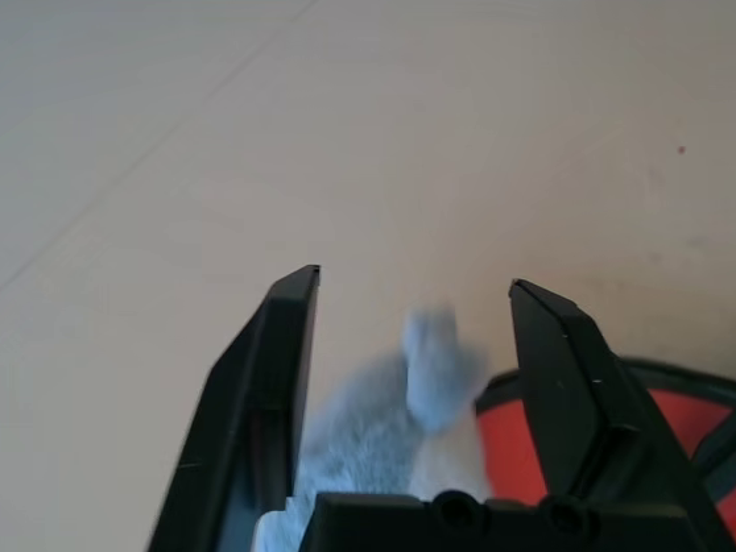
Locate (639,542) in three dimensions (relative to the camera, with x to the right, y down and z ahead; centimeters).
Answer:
(3.0, 3.0, 5.9)

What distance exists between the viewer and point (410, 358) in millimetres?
267

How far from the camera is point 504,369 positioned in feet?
0.847

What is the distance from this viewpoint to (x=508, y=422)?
23.2 centimetres

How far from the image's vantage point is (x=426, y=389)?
255 mm

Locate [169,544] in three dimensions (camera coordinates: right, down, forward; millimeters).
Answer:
(-23, 31, 60)

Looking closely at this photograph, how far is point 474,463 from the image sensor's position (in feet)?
0.757

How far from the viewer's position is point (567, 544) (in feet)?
0.191

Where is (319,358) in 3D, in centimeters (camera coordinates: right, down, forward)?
(-2.6, 4.4, 27.8)

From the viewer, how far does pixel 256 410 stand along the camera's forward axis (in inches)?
3.11

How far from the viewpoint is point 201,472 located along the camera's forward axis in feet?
0.226

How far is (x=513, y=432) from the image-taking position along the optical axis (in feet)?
0.750
